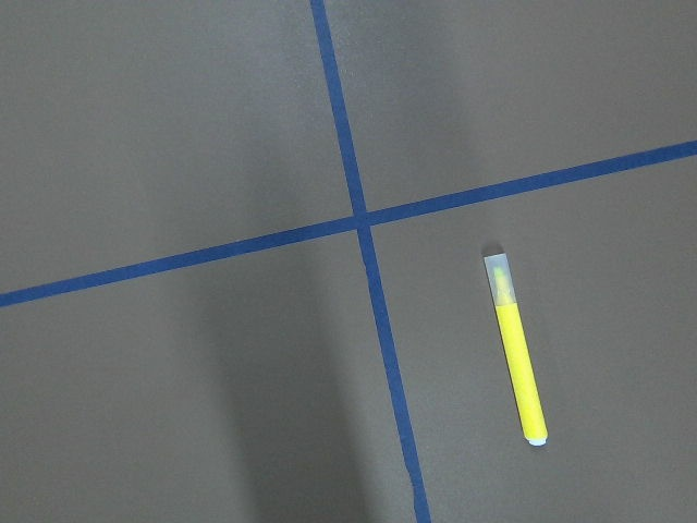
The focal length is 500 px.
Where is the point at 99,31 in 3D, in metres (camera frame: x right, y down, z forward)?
(-0.195, -0.179, 0.392)

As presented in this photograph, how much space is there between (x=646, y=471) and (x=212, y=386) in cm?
31.5

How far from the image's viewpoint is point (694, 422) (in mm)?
346

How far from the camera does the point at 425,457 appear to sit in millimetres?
361

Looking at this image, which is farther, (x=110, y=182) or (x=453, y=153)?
(x=110, y=182)

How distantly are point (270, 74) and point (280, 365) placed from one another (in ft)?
0.71

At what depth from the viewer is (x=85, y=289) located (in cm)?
38.8

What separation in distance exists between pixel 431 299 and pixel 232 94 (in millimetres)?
214

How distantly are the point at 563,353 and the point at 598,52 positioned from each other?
0.705 ft

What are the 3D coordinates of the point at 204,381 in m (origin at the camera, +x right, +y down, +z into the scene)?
(-0.109, 0.092, 0.378)

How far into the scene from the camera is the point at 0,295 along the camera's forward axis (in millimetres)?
394

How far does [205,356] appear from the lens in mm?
378

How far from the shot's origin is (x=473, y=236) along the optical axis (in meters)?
0.36

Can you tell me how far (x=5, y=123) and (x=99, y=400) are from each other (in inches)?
9.09

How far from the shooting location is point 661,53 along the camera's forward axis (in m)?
0.35

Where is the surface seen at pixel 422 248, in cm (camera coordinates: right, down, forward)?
(5.3, -0.8, 36.5)

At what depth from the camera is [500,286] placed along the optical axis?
352 mm

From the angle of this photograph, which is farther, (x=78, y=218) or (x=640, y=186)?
(x=78, y=218)

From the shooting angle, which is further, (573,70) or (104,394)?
(104,394)

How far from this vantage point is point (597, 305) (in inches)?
13.90

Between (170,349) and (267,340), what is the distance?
75 millimetres
